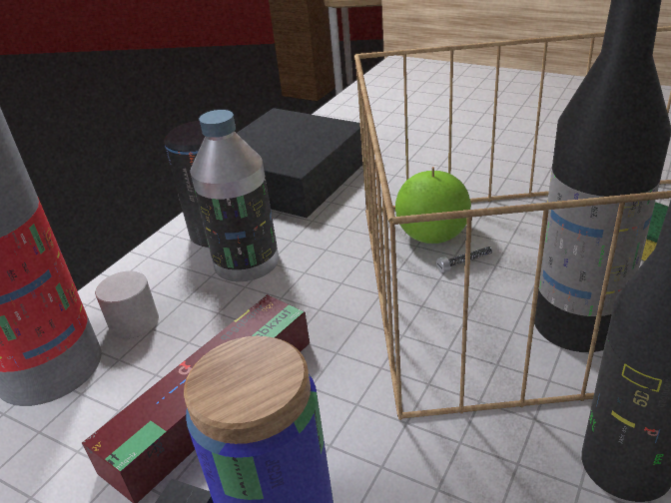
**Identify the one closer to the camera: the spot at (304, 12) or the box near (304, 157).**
That would be the box near (304, 157).

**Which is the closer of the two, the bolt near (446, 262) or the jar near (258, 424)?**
The jar is nearer the lens.

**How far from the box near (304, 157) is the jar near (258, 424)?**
Around 46.7 centimetres, point to point.

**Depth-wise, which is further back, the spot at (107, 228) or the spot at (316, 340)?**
The spot at (107, 228), it's more distant.

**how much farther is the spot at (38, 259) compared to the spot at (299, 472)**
by 14.0 centimetres

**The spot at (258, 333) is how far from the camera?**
Its depth is about 52.1 centimetres.

